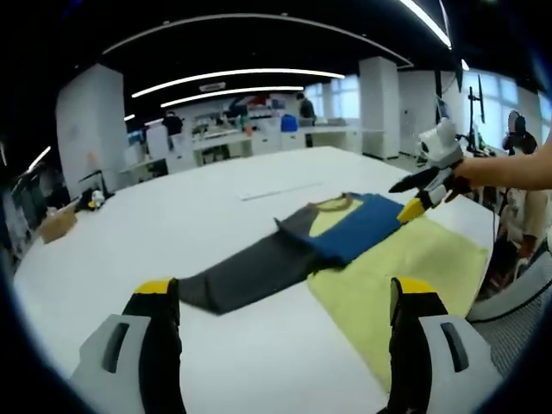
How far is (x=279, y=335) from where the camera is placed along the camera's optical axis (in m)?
0.194

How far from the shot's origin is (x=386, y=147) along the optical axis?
354.6cm

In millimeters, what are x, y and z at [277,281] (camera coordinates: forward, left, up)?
(269, 10, -122)

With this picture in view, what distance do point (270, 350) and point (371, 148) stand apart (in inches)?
174.86

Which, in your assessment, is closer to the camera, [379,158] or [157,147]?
[157,147]

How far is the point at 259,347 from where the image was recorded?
0.179m

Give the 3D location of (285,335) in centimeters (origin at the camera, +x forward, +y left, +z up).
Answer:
(19.4, -0.2, -17.3)

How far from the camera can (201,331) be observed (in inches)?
7.71

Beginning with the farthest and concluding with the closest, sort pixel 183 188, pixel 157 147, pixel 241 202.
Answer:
pixel 157 147 → pixel 183 188 → pixel 241 202

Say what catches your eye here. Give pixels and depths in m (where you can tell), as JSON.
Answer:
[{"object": "cardboard box", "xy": [56, 222]}, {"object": "blue sleeve", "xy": [354, 228], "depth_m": 0.369}, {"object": "white table", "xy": [154, 224], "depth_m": 0.442}, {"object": "dark grey sleeve", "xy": [249, 275], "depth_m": 0.283}, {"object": "mesh chair", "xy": [517, 293]}, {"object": "brown collar", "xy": [338, 203], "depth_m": 0.471}]

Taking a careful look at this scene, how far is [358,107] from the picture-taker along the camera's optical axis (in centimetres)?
412.8

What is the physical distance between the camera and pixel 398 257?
0.289m

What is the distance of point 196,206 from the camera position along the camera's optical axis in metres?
0.530

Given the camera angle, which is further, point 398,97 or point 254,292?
point 398,97

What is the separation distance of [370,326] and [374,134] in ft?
14.201

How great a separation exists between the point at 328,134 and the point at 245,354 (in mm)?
3449

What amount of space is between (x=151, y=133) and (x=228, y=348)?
2.505m

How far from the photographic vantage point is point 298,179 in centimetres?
66.4
